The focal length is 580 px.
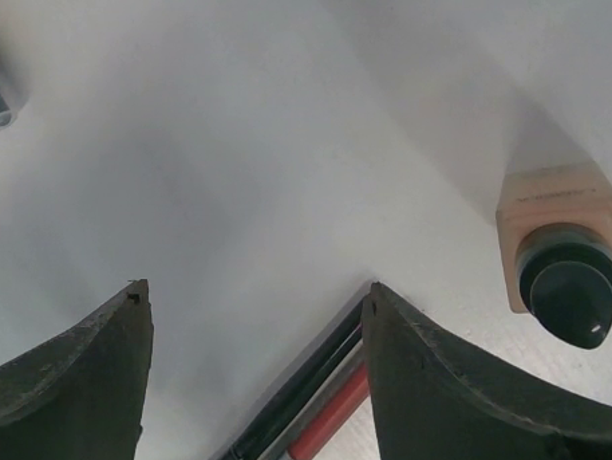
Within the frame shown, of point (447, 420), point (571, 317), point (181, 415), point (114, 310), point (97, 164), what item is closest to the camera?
point (447, 420)

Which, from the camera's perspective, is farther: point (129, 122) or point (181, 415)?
point (181, 415)

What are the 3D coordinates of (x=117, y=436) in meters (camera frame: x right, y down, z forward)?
(-0.036, 0.039, 0.108)

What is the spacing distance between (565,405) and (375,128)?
0.566 ft

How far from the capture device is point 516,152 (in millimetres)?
222

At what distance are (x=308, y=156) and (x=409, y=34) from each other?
0.209 feet

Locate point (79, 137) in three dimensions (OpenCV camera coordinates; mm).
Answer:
(-118, -48, 291)

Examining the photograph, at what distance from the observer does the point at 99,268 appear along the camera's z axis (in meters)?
0.307

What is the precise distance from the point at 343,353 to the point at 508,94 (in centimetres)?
12.8

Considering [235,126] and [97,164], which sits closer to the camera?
[235,126]

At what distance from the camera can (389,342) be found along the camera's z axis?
0.399ft

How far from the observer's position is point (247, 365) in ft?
0.947

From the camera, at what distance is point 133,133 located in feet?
0.913

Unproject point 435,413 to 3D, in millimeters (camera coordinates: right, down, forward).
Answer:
(20, 28, 91)

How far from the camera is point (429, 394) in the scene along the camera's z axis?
9.4 centimetres

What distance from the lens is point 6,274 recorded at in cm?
33.5

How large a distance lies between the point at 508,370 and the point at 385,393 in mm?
36

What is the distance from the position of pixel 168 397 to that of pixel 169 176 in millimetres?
123

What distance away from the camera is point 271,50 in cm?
24.5

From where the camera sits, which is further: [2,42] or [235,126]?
[2,42]

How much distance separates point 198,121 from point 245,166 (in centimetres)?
3.1

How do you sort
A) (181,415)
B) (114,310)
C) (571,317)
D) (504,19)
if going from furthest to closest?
(181,415) > (504,19) > (571,317) > (114,310)

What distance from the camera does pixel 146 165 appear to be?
28.0 centimetres
